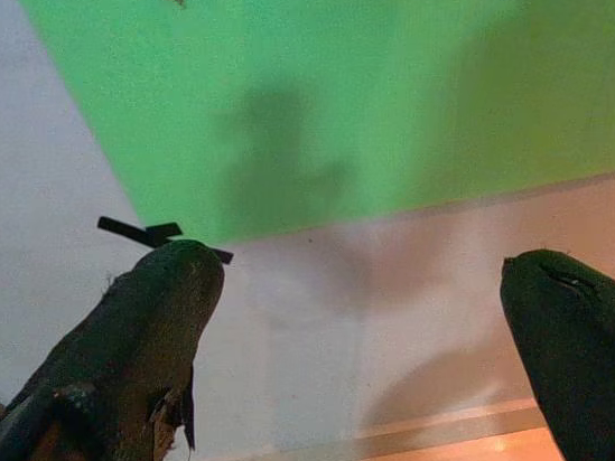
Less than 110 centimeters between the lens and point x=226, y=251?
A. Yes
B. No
A.
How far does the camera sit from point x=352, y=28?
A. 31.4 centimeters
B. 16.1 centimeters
A.
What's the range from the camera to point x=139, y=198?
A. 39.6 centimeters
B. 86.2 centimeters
A.
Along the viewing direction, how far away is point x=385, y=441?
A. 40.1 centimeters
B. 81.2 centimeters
B.
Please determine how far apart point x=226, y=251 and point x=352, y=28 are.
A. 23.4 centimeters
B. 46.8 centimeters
A.
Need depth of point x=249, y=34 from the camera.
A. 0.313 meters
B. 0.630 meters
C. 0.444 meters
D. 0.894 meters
A.
